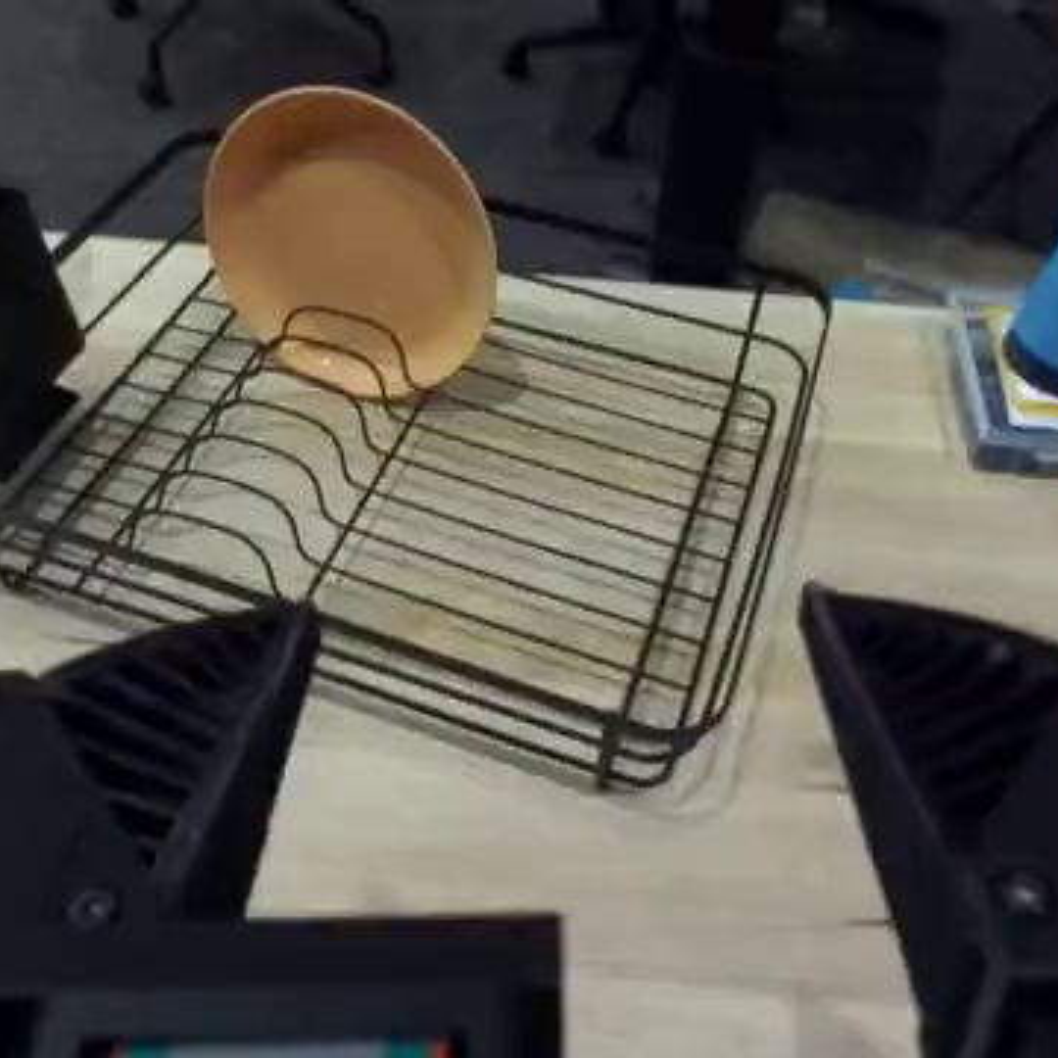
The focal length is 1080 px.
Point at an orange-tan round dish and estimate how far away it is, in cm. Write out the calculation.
Position in the image: (351, 242)
Opposite edges: (349, 89), (349, 395)
Apparent size = 395 - 89 = 306 px
True size ≈ 17.1 cm
Depth = focal length · true size / apparent size = 1080 · 17.1 / 306 = 60.4 cm
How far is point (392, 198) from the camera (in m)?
0.59
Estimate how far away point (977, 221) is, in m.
2.29
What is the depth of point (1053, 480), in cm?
63.1
